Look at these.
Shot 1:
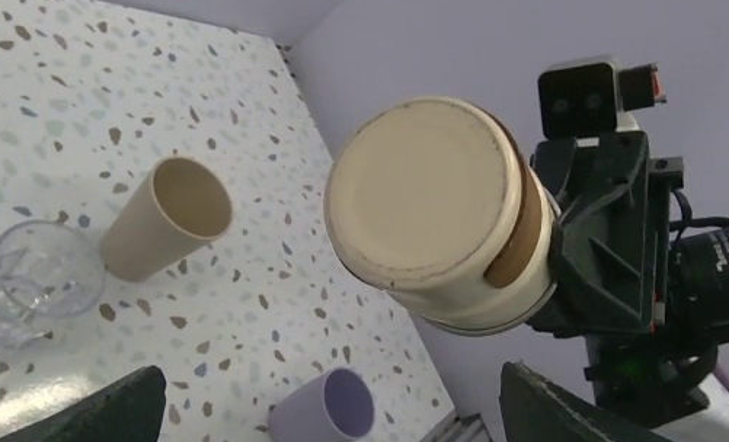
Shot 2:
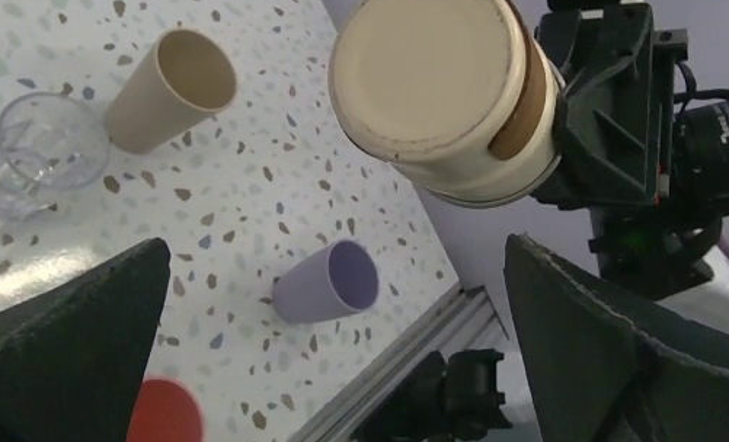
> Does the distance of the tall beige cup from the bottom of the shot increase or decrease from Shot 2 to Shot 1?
decrease
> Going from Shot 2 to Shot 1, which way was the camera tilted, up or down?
up
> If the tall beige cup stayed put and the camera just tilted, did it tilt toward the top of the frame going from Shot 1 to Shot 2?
no
